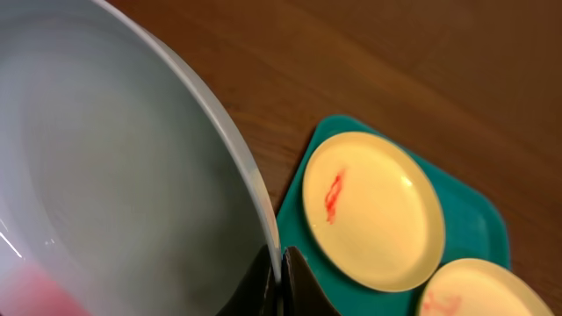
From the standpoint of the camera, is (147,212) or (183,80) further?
(147,212)

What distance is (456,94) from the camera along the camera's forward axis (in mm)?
512

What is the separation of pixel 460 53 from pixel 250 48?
0.341m

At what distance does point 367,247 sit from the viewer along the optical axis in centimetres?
31.6

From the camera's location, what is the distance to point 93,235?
0.128 meters

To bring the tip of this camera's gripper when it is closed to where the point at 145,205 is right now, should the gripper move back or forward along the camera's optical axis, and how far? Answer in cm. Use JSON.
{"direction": "forward", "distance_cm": 2.1}

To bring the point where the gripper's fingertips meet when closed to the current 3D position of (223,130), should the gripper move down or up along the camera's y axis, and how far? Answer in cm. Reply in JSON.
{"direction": "up", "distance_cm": 4.3}

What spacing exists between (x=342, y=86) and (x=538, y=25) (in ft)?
0.922

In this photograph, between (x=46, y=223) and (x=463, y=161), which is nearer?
(x=46, y=223)

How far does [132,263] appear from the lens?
0.407ft

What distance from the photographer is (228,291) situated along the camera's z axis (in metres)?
0.112

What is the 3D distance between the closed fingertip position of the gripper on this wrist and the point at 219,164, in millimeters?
39

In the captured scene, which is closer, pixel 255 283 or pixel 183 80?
pixel 255 283

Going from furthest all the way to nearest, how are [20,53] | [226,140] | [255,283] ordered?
1. [20,53]
2. [226,140]
3. [255,283]

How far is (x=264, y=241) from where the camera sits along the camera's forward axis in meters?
0.101

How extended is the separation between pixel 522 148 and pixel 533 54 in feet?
0.632

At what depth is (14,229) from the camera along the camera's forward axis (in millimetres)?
137

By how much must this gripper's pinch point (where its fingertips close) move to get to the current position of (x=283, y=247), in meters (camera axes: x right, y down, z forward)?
(0.005, 0.057, 0.191)

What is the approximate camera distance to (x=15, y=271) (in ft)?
0.449

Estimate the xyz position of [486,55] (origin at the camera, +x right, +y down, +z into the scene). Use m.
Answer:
(0.332, -0.161, 0.448)

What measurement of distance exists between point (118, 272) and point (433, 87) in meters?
0.556

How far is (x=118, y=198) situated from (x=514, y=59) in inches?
22.29

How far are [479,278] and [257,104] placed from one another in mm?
341

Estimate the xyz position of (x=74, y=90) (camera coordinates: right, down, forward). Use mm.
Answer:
(-80, -26, 110)

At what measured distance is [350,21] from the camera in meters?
0.483

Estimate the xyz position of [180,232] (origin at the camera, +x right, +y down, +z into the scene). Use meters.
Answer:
(-0.039, 0.030, 0.114)

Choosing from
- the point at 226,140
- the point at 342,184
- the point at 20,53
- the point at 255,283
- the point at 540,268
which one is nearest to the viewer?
the point at 255,283
